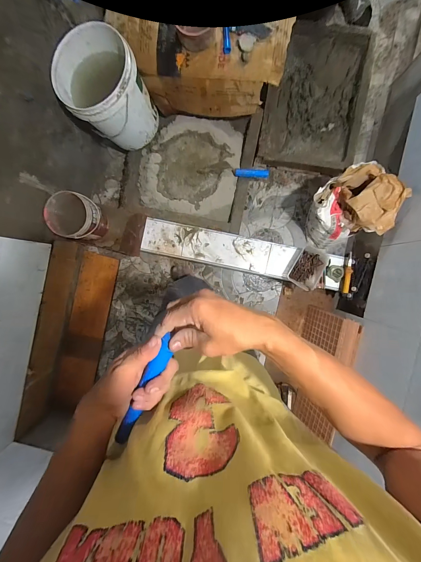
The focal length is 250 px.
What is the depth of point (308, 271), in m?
1.071
